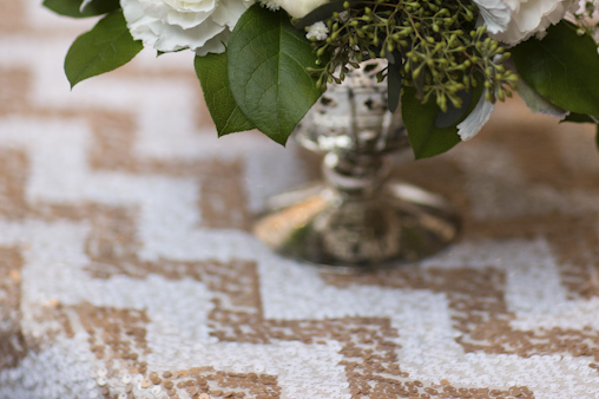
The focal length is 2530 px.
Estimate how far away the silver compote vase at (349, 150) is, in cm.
154.7
